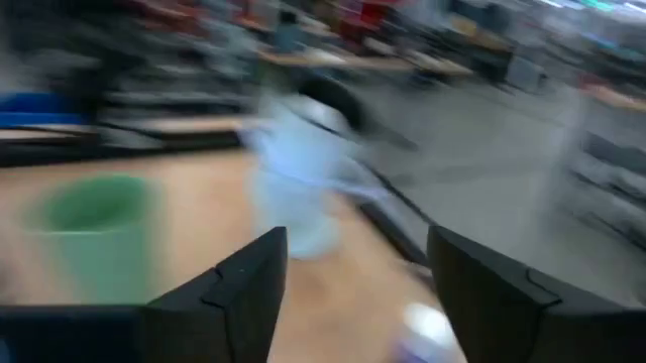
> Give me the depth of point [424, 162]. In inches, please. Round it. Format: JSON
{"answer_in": 103}
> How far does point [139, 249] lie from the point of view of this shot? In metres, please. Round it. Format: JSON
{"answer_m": 0.25}
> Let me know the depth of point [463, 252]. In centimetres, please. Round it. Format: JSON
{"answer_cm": 8}
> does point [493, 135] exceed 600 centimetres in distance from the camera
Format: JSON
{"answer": false}
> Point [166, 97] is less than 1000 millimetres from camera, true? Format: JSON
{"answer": false}
